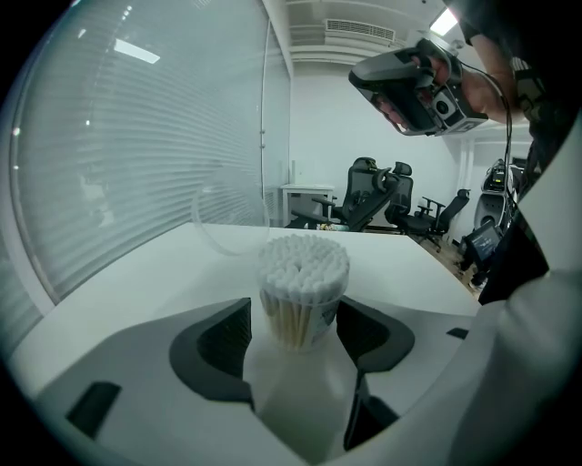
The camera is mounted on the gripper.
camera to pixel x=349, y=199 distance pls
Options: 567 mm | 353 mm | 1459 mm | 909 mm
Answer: 1459 mm
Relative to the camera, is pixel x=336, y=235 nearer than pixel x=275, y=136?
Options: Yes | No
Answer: Yes
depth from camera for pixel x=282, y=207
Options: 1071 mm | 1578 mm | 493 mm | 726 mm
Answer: 1578 mm
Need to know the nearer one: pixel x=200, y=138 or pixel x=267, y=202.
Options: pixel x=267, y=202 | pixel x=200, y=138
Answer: pixel x=200, y=138
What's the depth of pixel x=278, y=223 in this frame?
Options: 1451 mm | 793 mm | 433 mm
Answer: 1451 mm
